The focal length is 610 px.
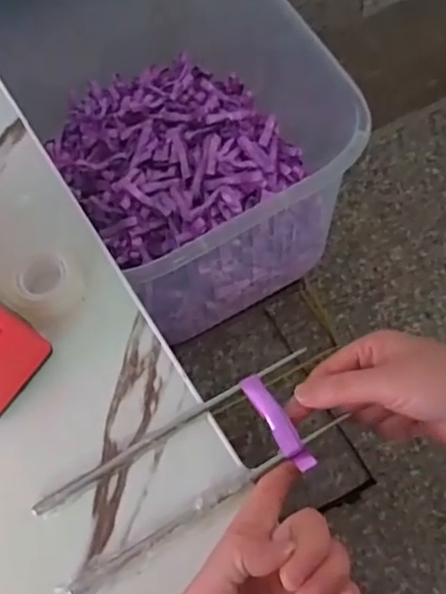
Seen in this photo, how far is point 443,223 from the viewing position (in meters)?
1.29

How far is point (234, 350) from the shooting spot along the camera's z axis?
1194mm

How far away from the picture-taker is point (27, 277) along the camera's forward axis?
1.296 ft

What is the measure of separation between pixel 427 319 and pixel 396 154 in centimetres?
41.0

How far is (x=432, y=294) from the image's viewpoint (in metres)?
1.21

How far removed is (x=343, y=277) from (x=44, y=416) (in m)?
0.93

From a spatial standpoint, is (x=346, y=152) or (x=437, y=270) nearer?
(x=346, y=152)

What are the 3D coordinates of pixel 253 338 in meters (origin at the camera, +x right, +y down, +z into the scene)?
(0.061, 0.082, 1.202)

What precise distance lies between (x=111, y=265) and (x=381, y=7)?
4.954 feet

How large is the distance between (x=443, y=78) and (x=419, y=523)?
113.5cm

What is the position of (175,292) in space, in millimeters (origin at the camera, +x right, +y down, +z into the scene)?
(-58, -5, 757)

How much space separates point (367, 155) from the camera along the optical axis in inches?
54.96

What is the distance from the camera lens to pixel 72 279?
39.7 centimetres

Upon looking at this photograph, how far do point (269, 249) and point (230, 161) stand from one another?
0.404 feet

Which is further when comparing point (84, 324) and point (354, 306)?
point (354, 306)

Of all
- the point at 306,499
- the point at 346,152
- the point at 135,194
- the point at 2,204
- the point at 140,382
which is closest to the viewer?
the point at 140,382

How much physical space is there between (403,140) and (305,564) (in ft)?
4.16

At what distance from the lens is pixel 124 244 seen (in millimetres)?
749

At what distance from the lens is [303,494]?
1046mm

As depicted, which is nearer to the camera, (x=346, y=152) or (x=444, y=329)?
(x=346, y=152)

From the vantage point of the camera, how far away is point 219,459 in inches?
13.70

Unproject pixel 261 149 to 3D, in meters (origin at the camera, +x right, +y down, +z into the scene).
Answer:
(0.049, -0.185, 0.799)

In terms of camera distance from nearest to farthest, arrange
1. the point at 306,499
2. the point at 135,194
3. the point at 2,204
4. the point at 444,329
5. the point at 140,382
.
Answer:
the point at 140,382 → the point at 2,204 → the point at 135,194 → the point at 306,499 → the point at 444,329
